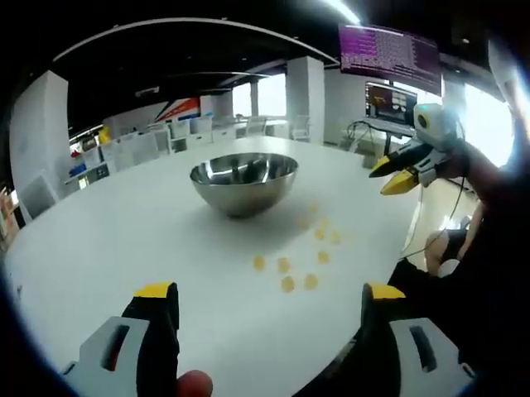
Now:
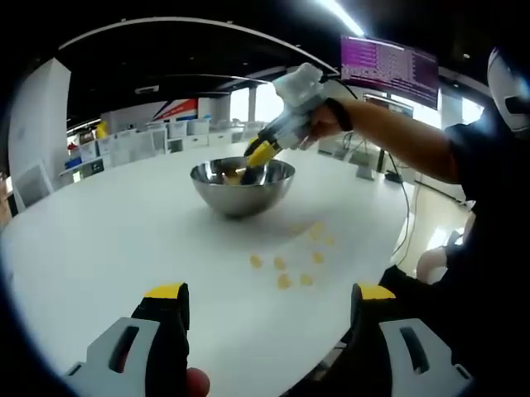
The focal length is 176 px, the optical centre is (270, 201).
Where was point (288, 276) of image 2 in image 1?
[293, 276]
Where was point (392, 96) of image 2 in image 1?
[394, 83]
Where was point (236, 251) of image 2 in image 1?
[239, 251]
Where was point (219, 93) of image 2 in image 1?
[221, 90]
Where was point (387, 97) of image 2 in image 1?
[390, 84]
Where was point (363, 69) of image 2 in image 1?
[363, 57]
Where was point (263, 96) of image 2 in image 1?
[265, 90]
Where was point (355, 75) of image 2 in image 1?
[356, 64]
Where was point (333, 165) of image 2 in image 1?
[338, 157]
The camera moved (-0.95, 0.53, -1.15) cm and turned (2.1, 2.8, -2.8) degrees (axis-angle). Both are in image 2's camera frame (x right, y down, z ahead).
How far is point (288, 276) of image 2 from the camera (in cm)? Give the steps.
Same point in image 1: (293, 276)
Lens distortion: too large to triangulate
Estimated depth ≈ 20.9 cm
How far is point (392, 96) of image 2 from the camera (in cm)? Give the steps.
Same point in image 1: (394, 83)
Lens distortion: too large to triangulate
Estimated depth ≈ 67.1 cm
